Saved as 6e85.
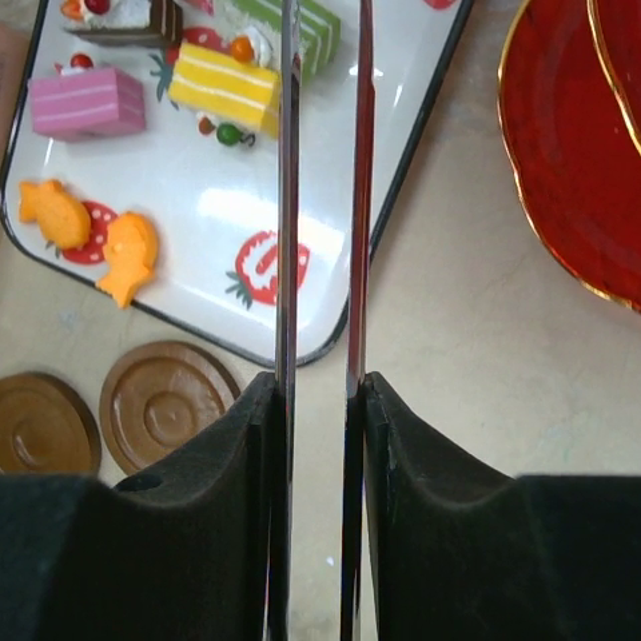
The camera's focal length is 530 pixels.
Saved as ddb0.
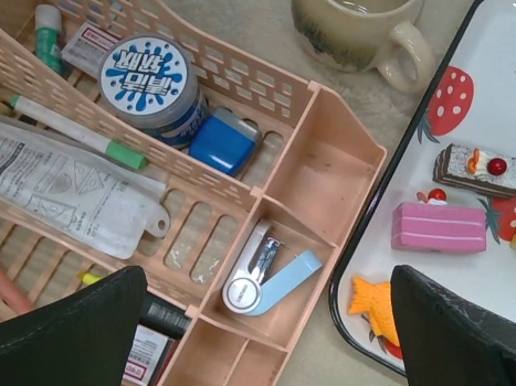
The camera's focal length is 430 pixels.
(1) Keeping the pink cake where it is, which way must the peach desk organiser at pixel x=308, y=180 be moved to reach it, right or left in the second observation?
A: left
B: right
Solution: B
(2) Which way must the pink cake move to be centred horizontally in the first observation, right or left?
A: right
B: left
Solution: A
